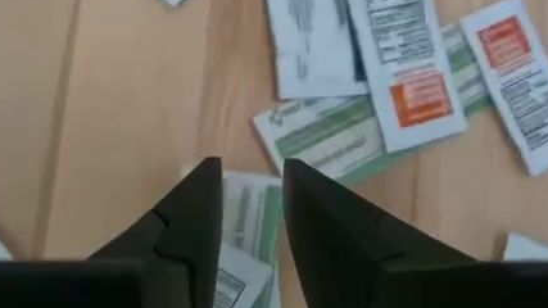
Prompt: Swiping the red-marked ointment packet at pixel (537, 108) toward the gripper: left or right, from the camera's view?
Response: left

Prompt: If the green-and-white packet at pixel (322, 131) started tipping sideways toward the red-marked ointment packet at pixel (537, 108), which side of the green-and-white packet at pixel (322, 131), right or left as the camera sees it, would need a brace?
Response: right

